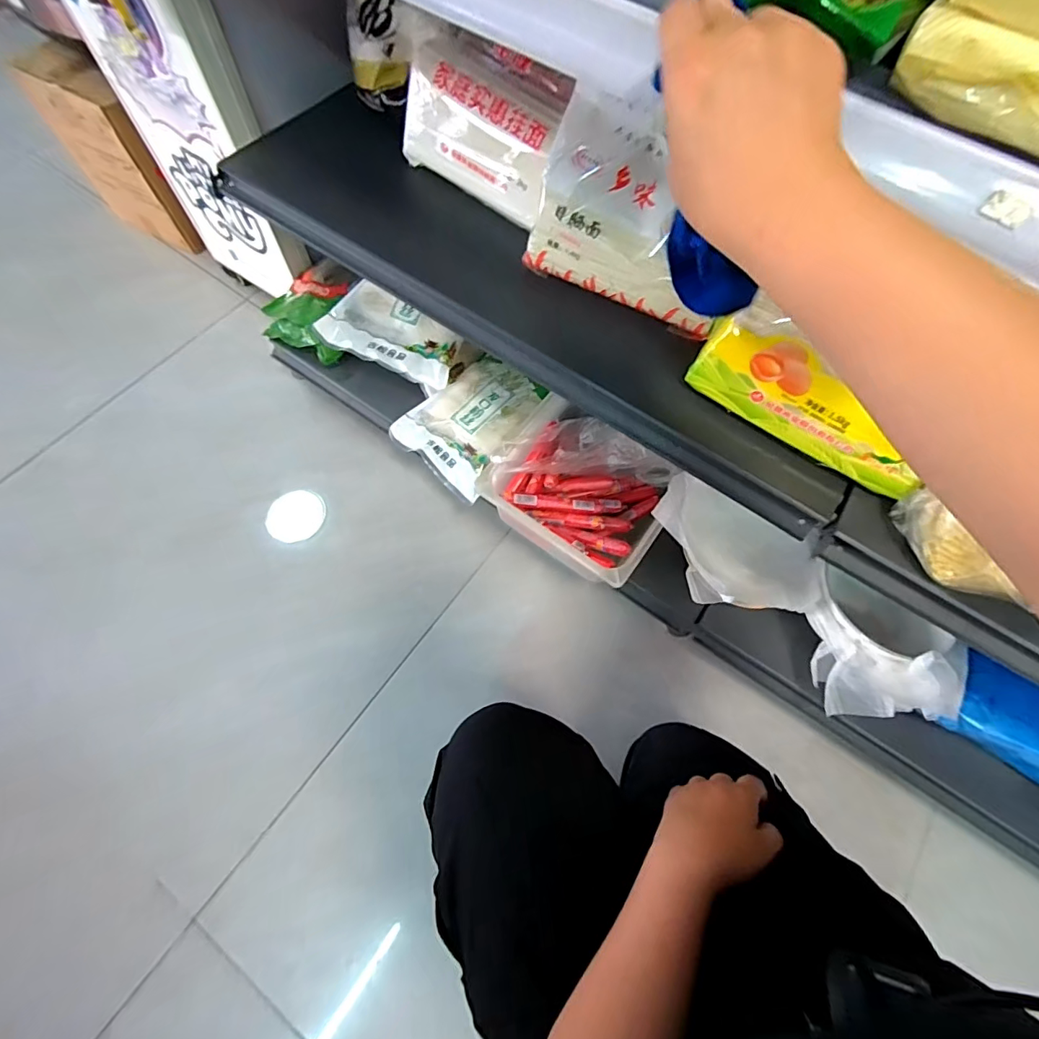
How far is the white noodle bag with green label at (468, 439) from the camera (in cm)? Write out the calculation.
Edges: (517, 370), (443, 483)
Real span ≈ 22.1 cm
Span in pixels = √((517 - 443)² + (483 - 370)²) = 135 px
Focal length ≈ 480 px
Distance = focal length · real span / span in pixels = 480 · 22.1 / 135 = 78.6 cm
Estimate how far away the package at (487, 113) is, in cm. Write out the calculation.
Edges: (407, 91), (549, 151)
Real span ≈ 19.2 cm
Span in pixels = √((549 - 407)² + (151 - 91)²) = 154 px
Distance = focal length · real span / span in pixels = 480 · 19.2 / 154 = 59.8 cm
